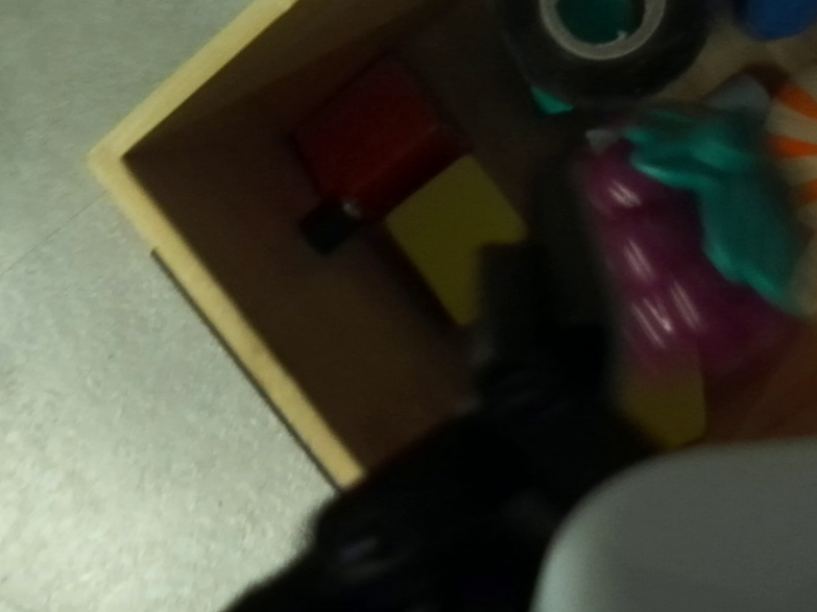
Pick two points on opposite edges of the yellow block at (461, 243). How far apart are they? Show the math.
Actual size ≈ 3.4 cm
Edge pixels: (421, 274), (511, 206)
Size in pixels = sqrt((511 - 421)^2 + (274 - 206)^2) = 113 px
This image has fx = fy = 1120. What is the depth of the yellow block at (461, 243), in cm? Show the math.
Depth = focal length * actual size / size in pixels = 1120 * 3.4 / 113 = 33.7 cm
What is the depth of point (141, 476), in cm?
38.5
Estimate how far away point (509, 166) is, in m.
0.359
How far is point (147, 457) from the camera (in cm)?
38.5
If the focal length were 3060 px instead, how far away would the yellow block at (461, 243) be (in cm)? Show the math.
Depth = focal length * actual size / size in pixels = 3060 * 3.4 / 113 = 92.1 cm
